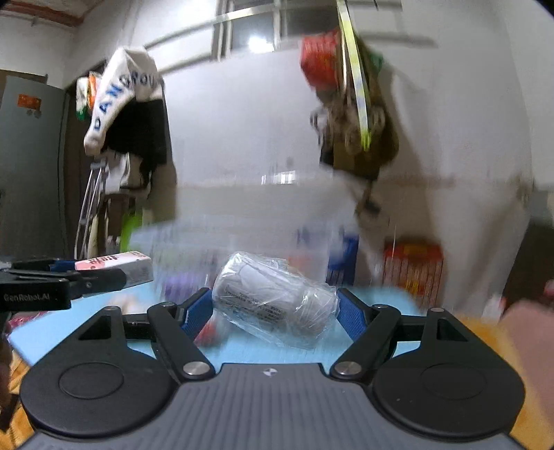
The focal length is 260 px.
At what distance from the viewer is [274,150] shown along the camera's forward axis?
1.117m

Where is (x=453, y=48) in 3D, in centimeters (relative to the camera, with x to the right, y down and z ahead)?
(84.0, -85.8, 75.7)

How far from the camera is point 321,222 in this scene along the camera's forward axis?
1097 millimetres

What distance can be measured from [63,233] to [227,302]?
2.708 metres

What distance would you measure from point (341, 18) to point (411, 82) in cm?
42.5

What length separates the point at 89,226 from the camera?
1.416m

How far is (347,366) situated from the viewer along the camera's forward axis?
0.184ft

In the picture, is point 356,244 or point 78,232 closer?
point 356,244

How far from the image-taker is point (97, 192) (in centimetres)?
145.7

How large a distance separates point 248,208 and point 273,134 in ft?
1.175

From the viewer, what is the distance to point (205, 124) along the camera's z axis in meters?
1.205

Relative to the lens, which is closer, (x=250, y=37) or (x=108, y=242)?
(x=250, y=37)

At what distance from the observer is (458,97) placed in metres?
0.809

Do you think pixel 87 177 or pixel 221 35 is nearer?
pixel 221 35

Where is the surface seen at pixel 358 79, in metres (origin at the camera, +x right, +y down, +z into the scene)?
(0.267, -0.484, 0.692)

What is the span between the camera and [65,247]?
1.915 metres

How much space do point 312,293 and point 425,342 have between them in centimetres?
6.9
